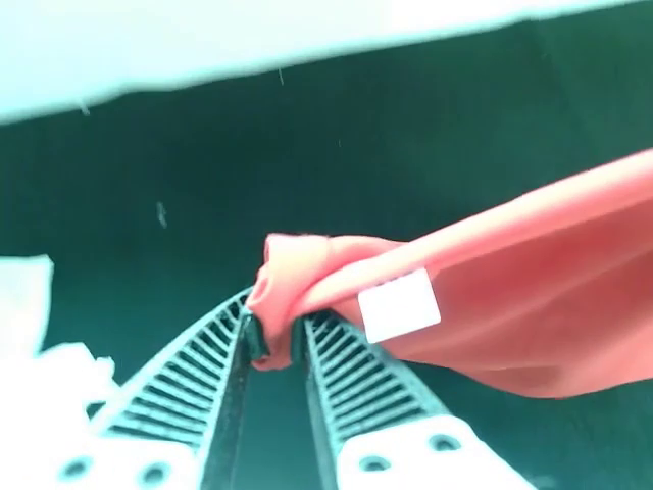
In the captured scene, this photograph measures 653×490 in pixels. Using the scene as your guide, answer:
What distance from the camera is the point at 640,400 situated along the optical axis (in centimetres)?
32.8

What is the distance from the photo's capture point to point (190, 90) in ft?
1.421

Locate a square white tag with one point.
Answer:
(401,305)

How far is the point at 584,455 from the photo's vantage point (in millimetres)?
319

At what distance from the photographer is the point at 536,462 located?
1.057 feet
